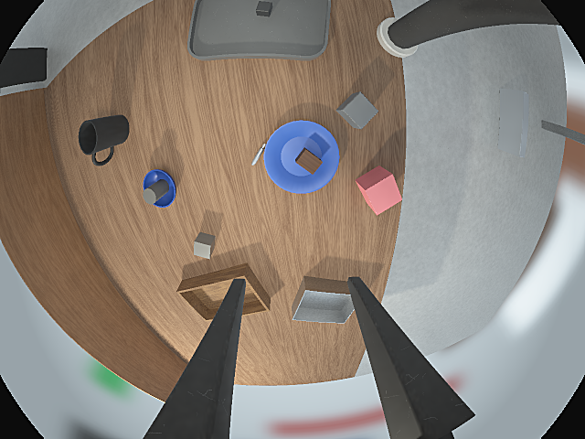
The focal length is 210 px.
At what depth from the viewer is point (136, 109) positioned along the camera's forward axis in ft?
1.031

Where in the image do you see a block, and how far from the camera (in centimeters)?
(308, 161), 36.7 centimeters

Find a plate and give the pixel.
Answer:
[291, 148]

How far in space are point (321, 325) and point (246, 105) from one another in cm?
70.6

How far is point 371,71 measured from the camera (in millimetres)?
308

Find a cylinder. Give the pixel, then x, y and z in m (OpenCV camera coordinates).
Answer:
(155,191), at (-0.277, -0.057, 0.353)

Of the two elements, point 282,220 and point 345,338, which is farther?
point 345,338

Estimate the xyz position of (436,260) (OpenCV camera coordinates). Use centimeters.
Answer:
(146.9, 41.5, 172.0)

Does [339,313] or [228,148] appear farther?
[339,313]

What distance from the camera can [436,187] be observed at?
1340 mm

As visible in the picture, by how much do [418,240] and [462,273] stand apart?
1154mm

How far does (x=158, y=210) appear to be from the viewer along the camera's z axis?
1.427ft

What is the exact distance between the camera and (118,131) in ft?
0.975

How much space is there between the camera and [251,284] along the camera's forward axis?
1.624 feet

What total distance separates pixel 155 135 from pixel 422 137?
1.501m

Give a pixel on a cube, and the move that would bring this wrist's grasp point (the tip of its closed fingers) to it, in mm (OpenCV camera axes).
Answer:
[378,189], offset (160, -92, 247)

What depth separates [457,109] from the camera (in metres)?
1.033

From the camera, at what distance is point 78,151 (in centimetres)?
33.1

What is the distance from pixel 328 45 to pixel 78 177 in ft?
2.433

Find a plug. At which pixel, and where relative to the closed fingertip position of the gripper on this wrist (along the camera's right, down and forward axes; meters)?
(258, 155), offset (-0.069, -0.160, 0.263)

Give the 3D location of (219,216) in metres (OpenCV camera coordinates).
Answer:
(-0.165, -0.007, 0.449)

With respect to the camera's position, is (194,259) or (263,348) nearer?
(194,259)
